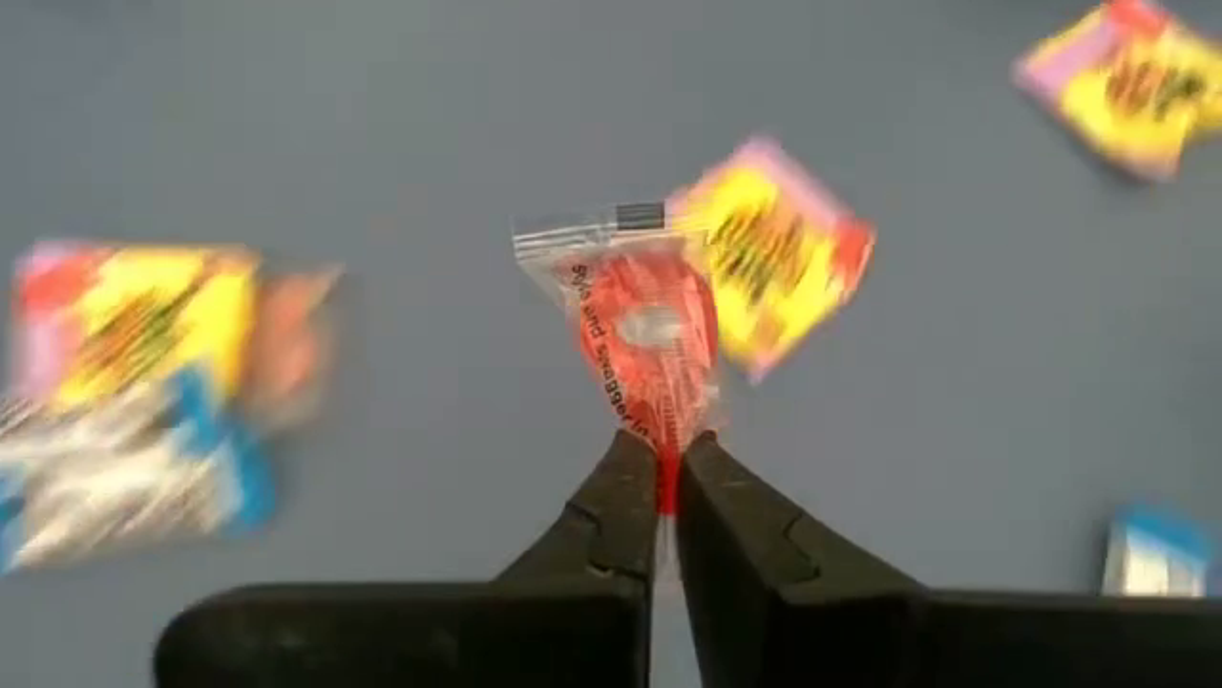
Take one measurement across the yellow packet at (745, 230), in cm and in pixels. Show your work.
Real size ≈ 7.7 cm
Edges: (700, 180), (824, 318)
Size in pixels = √((824 − 700)² + (318 − 180)²) = 186 px
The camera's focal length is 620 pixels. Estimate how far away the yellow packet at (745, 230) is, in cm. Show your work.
Depth = focal length × real size / size in pixels = 620 × 7.7 / 186 = 25.7 cm
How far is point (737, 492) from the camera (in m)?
0.079
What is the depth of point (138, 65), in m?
0.284
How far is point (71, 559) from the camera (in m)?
0.210
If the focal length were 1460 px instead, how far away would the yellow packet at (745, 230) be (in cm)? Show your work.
Depth = focal length × real size / size in pixels = 1460 × 7.7 / 186 = 60.4 cm
